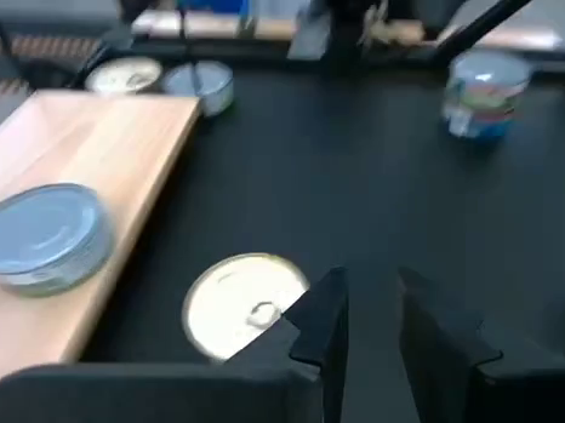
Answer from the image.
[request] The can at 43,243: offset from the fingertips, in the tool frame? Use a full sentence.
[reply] In the end effector's frame, the offset from the fingertips to the can at 43,243 is 21.2 cm to the left, 5.1 cm down and 15.2 cm forward.
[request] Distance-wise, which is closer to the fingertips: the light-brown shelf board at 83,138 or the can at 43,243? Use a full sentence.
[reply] Relative to the fingertips, the closer of the light-brown shelf board at 83,138 and the can at 43,243 is the can.
